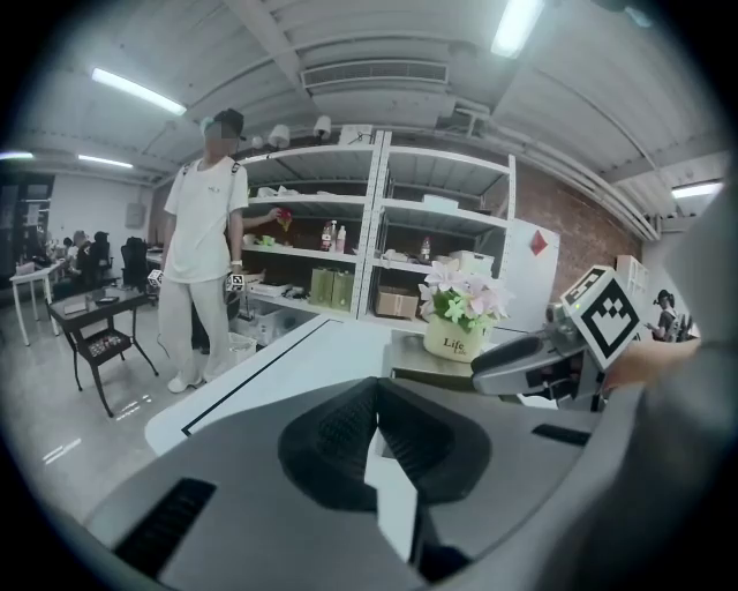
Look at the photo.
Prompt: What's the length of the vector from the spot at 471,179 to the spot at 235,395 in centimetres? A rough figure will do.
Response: 185 cm

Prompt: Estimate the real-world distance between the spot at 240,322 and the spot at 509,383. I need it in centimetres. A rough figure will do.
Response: 185 cm

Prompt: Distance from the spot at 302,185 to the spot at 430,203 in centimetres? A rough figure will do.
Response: 154 cm

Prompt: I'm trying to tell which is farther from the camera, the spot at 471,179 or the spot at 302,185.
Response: the spot at 302,185

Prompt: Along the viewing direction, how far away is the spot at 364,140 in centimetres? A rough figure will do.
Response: 110 cm

